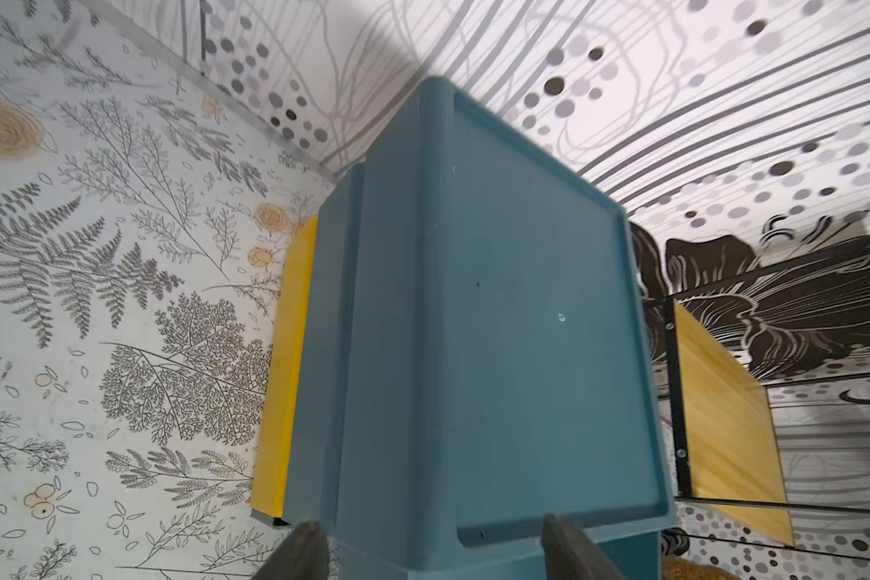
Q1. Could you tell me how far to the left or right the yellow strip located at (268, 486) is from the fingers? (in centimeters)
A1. 10.5 centimeters to the left.

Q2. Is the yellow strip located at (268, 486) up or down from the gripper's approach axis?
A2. Down.

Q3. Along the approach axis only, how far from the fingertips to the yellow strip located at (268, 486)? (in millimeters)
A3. About 119 millimeters.

